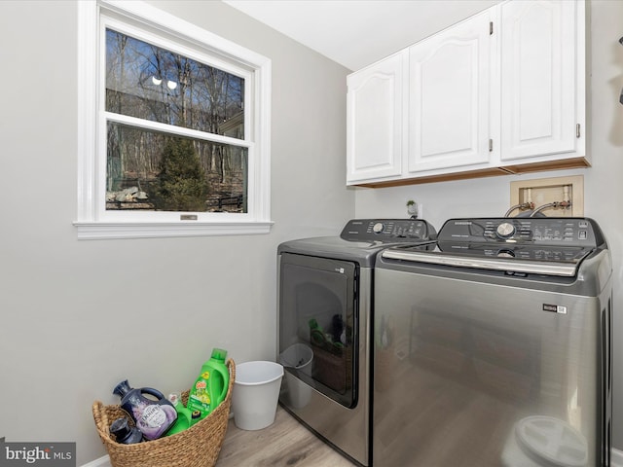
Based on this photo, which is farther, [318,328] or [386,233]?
[386,233]

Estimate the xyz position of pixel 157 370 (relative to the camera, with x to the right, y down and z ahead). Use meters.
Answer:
(-0.77, 0.69, 1.57)

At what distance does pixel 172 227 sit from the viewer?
63.5 inches

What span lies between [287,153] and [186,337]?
1.29 metres

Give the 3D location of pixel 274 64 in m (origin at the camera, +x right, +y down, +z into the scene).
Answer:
(-0.24, -1.10, 2.04)

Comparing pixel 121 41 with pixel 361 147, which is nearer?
pixel 121 41

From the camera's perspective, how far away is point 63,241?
1.32 metres

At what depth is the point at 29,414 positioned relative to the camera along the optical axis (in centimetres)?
125

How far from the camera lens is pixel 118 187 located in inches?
60.4

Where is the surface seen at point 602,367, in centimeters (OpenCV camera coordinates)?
(84, 39, 91)

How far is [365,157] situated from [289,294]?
105 cm

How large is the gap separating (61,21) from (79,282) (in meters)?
1.09

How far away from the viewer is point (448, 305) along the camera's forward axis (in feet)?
3.85

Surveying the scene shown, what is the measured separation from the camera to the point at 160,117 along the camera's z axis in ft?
5.49

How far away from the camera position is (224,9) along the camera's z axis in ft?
5.89

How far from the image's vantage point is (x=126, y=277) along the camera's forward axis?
1478mm

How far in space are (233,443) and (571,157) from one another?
210 centimetres

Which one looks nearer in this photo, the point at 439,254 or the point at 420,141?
the point at 439,254

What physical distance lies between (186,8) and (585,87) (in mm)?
1909

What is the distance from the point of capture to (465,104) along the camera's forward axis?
1635 mm

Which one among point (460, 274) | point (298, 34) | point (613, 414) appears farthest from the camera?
point (298, 34)

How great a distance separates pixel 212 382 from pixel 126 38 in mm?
1762

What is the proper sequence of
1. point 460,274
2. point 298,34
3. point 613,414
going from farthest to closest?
1. point 298,34
2. point 613,414
3. point 460,274
